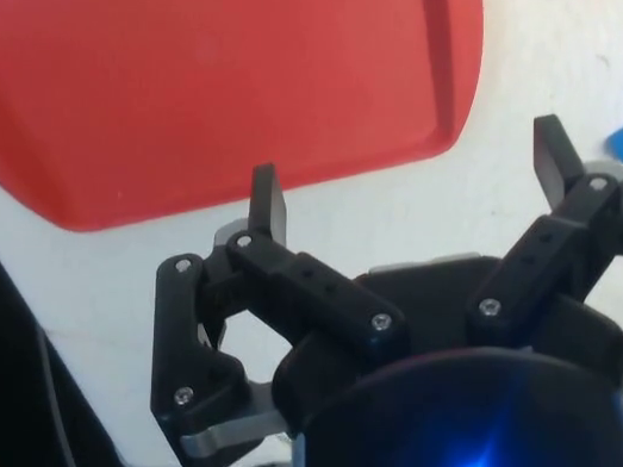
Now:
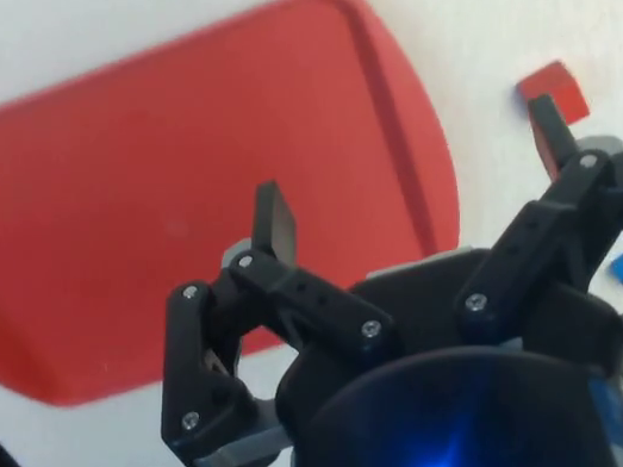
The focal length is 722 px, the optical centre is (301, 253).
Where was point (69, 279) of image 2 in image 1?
[97, 96]
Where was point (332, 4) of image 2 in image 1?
out of view
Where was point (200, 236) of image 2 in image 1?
[230, 65]
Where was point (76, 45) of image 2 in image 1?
out of view
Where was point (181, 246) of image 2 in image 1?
[210, 73]
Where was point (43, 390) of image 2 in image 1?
[58, 210]
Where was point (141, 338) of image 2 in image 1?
[158, 169]
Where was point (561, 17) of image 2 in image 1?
out of view
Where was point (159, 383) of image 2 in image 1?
[169, 218]
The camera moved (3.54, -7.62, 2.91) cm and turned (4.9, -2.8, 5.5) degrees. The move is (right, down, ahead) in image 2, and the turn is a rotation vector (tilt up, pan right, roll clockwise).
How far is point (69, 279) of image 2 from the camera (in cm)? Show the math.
Match in image 1: (97, 96)
Lens distortion: small
Without the rotation = (97, 96) rotated by (-4.9, 2.8, -5.5) degrees = (126, 179)
Parallax in y = 179 − 279 = -100 px
Pixels from centre = 179 − 253 = -74 px
Depth = (focal length × move down − pixels from centre × move ahead) / parallax = (722 × (-7.62) − (-74) × 2.91) / (-100) = (-5501.64 − (-215.34)) / (-100) = -5286.3 / (-100) = 52.9 cm
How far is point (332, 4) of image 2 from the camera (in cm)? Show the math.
Match in image 1: out of view, so can't triangulate
Depth ≈ 41.7 cm
